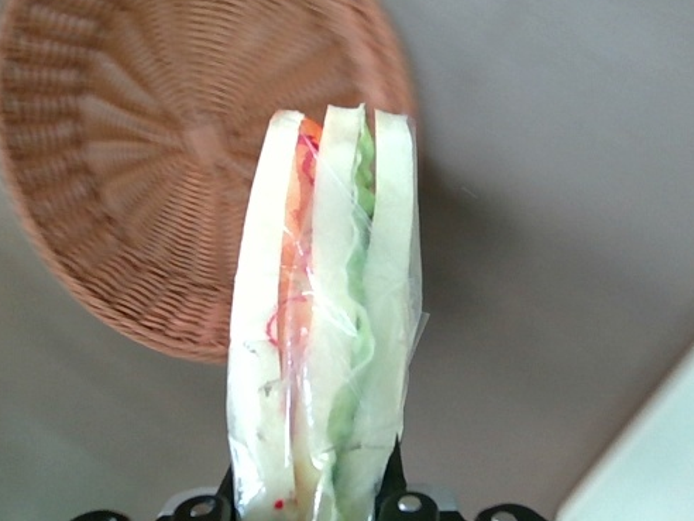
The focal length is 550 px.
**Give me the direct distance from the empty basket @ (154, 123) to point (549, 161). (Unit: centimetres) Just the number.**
27.1

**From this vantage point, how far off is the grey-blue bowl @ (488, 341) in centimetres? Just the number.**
not in the image

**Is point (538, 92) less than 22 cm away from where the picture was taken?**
no

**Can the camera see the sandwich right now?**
yes

